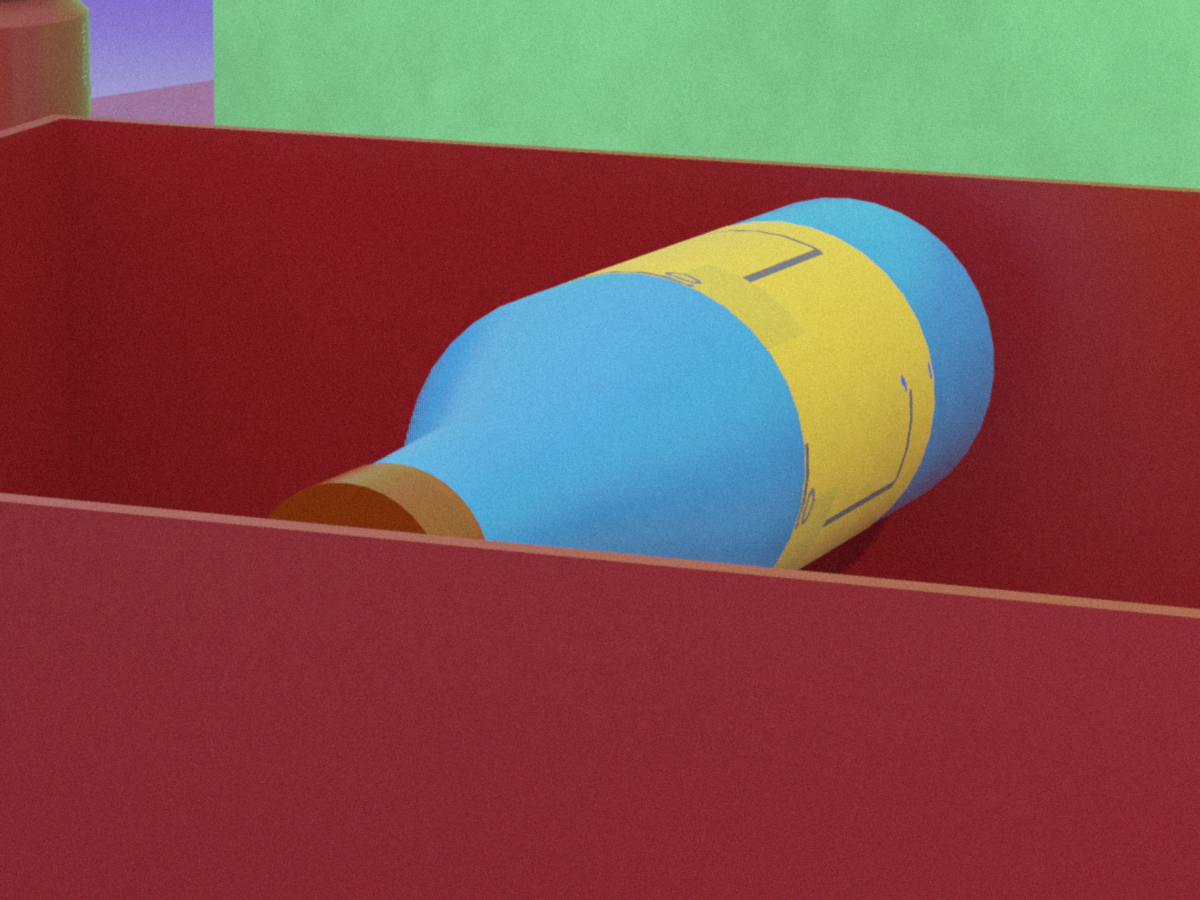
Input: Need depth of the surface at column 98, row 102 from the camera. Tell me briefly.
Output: Looks like 6.695 metres.
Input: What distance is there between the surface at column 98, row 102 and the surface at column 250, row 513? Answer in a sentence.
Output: The distance is about 5.860 metres.
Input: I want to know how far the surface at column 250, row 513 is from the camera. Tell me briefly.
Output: Approximately 0.900 metres.
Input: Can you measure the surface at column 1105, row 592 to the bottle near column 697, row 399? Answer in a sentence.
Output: I'd say 0.183 metres.
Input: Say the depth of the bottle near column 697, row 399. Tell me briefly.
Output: Roughly 0.680 metres from the viewpoint.
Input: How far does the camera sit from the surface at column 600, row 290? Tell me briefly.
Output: Approximately 0.695 metres.
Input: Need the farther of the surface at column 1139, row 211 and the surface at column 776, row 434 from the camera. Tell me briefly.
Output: Probably the surface at column 1139, row 211.
